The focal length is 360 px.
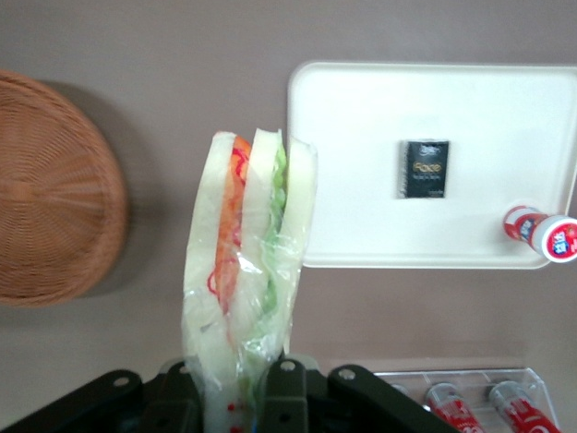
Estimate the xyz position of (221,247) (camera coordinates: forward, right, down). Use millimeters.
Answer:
(133, -25, 12)

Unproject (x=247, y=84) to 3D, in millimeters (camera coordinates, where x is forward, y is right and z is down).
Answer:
(450, -51, -165)

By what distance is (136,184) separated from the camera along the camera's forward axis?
18.90 inches

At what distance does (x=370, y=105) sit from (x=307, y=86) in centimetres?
8.3

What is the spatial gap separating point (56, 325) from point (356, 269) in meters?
0.455

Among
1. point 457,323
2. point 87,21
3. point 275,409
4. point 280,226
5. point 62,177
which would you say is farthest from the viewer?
point 457,323

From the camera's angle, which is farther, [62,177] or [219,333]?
[62,177]

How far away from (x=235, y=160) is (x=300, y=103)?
12.75 inches

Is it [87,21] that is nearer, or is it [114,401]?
[114,401]

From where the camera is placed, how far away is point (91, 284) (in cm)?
46.1

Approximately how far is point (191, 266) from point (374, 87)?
0.393 meters

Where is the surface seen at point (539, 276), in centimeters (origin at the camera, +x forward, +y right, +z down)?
(51.2, 36.2, 8.7)

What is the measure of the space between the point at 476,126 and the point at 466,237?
151 mm

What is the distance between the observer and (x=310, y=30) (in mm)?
435

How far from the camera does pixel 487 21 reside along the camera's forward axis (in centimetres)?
43.1

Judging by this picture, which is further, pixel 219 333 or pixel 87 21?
pixel 87 21

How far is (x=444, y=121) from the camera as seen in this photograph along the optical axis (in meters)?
0.458

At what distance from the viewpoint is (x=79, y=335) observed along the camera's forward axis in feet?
1.763

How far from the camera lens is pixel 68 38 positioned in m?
0.437

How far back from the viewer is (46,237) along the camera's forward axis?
48.6 centimetres

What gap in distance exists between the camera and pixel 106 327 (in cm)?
53.4

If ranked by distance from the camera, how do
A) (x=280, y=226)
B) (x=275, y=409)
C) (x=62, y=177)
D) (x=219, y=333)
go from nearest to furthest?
(x=275, y=409) → (x=219, y=333) → (x=280, y=226) → (x=62, y=177)

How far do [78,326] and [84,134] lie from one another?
0.978ft
